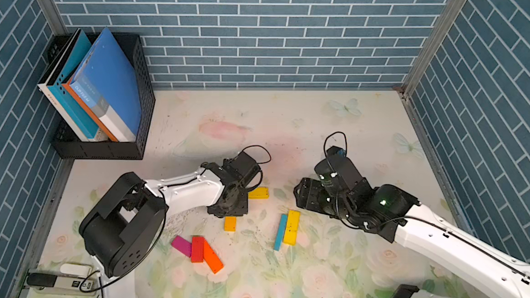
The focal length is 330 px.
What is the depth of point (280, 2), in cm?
99.8
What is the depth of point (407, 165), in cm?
104.5
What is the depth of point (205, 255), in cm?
84.8
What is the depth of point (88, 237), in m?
0.500
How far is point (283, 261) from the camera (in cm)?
85.4
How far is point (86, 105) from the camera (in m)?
0.871
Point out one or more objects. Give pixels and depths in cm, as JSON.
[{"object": "magenta block", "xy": [178, 243], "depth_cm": 87.2}, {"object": "red block", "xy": [198, 251], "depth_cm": 84.3}, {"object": "teal long block", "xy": [282, 226], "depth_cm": 88.2}, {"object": "black mesh file basket", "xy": [66, 141], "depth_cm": 105.3}, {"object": "orange block", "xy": [211, 259], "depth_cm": 85.1}, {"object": "blue book", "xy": [108, 75], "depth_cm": 97.9}]
